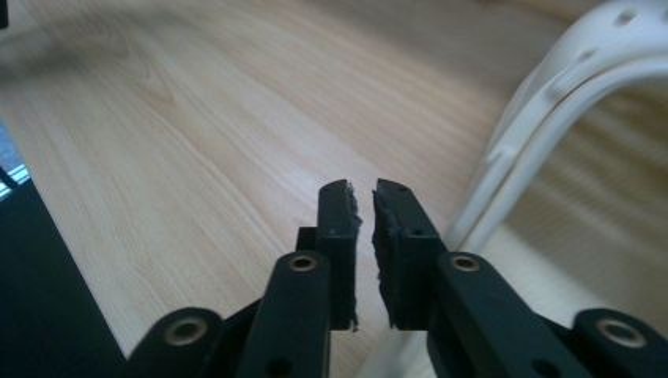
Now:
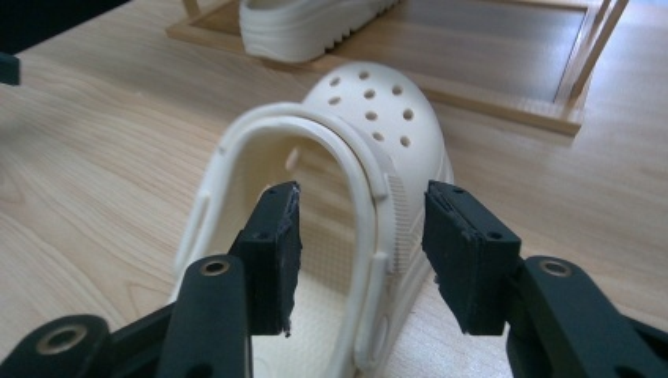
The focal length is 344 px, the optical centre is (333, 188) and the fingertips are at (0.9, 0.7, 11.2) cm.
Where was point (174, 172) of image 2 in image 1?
[338, 99]
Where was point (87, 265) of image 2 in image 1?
[249, 189]
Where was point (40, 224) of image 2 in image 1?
[192, 130]
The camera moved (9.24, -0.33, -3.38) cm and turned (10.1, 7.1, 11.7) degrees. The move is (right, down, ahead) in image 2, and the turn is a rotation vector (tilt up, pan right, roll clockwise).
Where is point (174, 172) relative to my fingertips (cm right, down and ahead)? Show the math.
Match in image 1: (338, 99)
Lens distortion: small
With the camera's turn undone = (338, 99) rotated by (-10.1, -7.1, -11.7) degrees = (284, 166)
Parallax in x = 284 - 174 = 110 px
Pixels from centre = 284 - 333 = -49 px
Depth = (focal length * move right - pixels from centre * move ahead) / parallax = (344 * 9.24 - (-49) * (-3.38)) / 110 = (3178.56 - 165.62) / 110 = 3012.94 / 110 = 27.4 cm
Right of the camera = (x - centre x) * depth / focal length = (174 - 333) * 27.4 / 344 = -12.7 cm
Down from the camera = (y - centre y) * depth / focal length = (172 - 188) * 27.4 / 344 = -1.3 cm
From the fingertips = (right, down, depth) - fingertips = (-12.7, -1.3, 27.4) - (0.9, 0.7, 11.2) = (-13.6, -2.0, 16.2) cm
Between the fingers? no
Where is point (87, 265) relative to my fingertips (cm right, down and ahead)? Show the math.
Match in image 1: (249, 189)
Lens distortion: small
With the camera's turn undone = (249, 189) rotated by (-10.1, -7.1, -11.7) degrees = (209, 274)
Parallax in x = 209 - 87 = 122 px
Pixels from centre = 209 - 333 = -124 px
Depth = (focal length * move right - pixels from centre * move ahead) / parallax = (344 * 9.24 - (-124) * (-3.38)) / 122 = (3178.56 - 419.12) / 122 = 2759.44 / 122 = 22.6 cm
Right of the camera: about -16.4 cm
Down from the camera: about 5.1 cm
From the fingertips = (right, down, depth) - fingertips = (-16.4, 5.1, 22.6) - (0.9, 0.7, 11.2) = (-17.3, 4.4, 11.4) cm
Between the fingers? no
